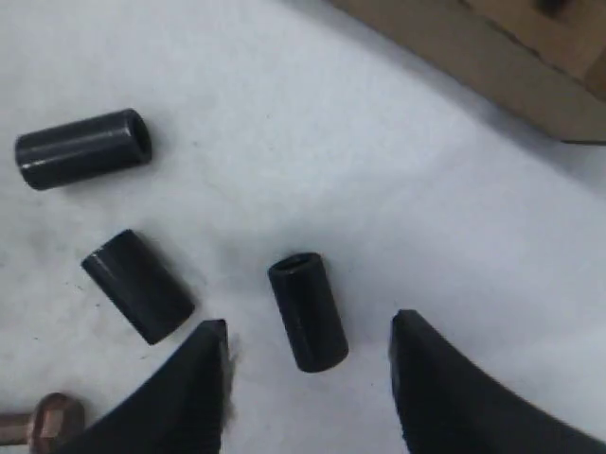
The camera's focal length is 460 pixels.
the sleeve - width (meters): 0.018
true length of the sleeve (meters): 0.037
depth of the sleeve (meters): 0.141
